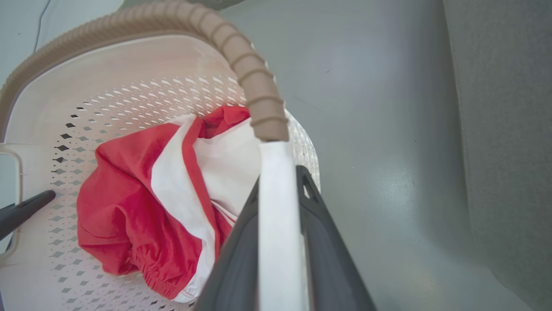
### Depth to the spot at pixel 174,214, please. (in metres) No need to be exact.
~0.19m

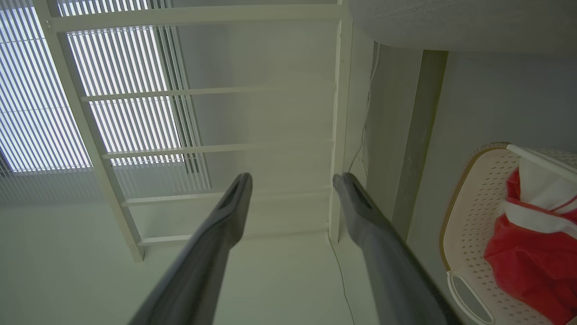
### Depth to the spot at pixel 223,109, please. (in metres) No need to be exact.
~0.99m

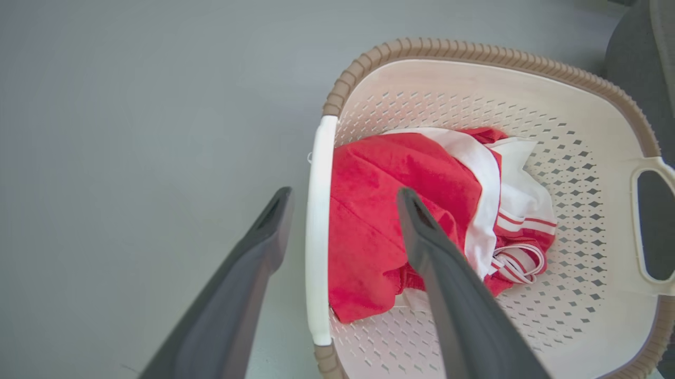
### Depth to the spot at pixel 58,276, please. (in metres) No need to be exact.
~0.21m

